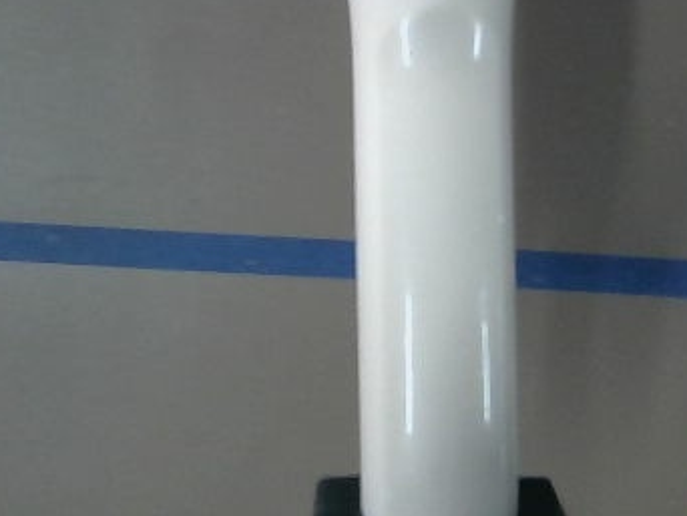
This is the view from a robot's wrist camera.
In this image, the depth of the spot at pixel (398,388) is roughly 140 millimeters.
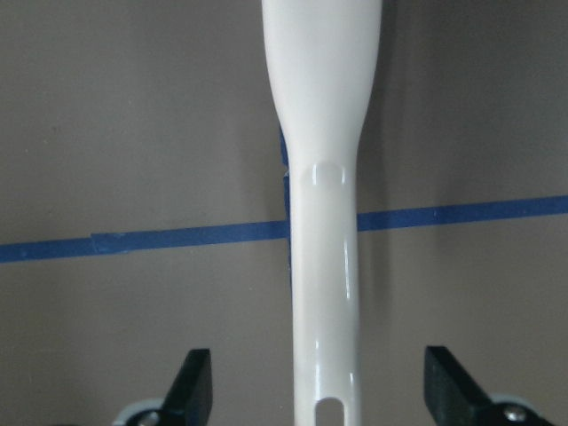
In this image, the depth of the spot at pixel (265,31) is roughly 134 millimeters.
